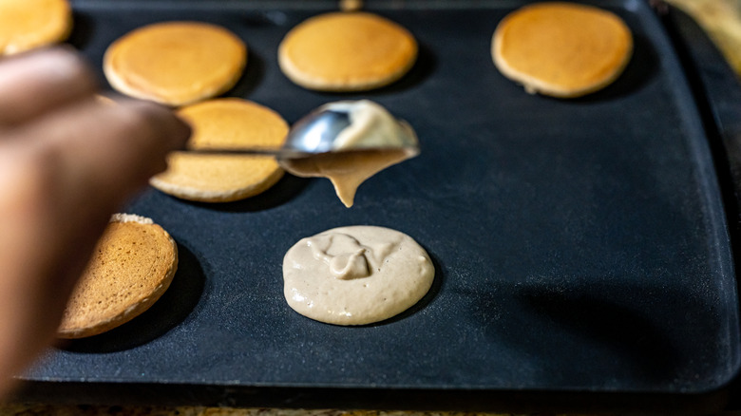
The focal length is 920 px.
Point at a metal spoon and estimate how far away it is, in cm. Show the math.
Position in the image: (313, 138)
Endpoints: (186, 151), (407, 128)
Span in the image = sqrt((407 - 186)^2 + (151 - 128)^2) = 222 px
Real span ≈ 10.3 cm
Distance from the camera = focal length * real span / span in the image = 920 * 10.3 / 222 = 42.7 cm
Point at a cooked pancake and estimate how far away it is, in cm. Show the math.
Position in the image: (175, 62)
Endpoints: (103, 66), (245, 58)
Span in the image = sqrt((245 - 103)^2 + (66 - 58)^2) = 142 px
Real span ≈ 9.1 cm
Distance from the camera = focal length * real span / span in the image = 920 * 9.1 / 142 = 59.0 cm
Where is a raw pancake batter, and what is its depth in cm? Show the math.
Position in the image: (355, 275)
Endpoints: (285, 279), (433, 270)
Span in the image = sqrt((433 - 285)^2 + (279 - 270)^2) = 148 px
Real span ≈ 7.4 cm
Distance from the camera = focal length * real span / span in the image = 920 * 7.4 / 148 = 46.0 cm
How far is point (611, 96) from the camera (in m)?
0.581
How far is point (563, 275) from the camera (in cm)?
47.4
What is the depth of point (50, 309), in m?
0.325
